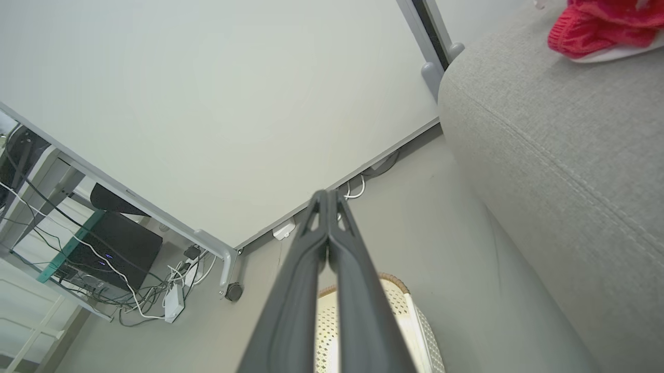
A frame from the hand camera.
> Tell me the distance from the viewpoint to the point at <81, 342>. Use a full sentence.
From the viewpoint of this photo, the point at <81, 342> is 1767 mm away.
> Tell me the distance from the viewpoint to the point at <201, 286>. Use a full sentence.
From the viewpoint of this photo, the point at <201, 286> is 1181 mm away.
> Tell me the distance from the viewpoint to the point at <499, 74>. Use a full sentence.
From the viewpoint of this photo, the point at <499, 74> is 294 mm away.
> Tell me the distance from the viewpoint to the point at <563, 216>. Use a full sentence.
From the viewpoint of this photo, the point at <563, 216> is 196 mm away.
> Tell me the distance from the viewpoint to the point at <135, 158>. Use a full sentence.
From the viewpoint of this photo, the point at <135, 158> is 757 mm away.
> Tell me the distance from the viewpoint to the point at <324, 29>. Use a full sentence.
From the viewpoint of this photo, the point at <324, 29> is 599 mm away.
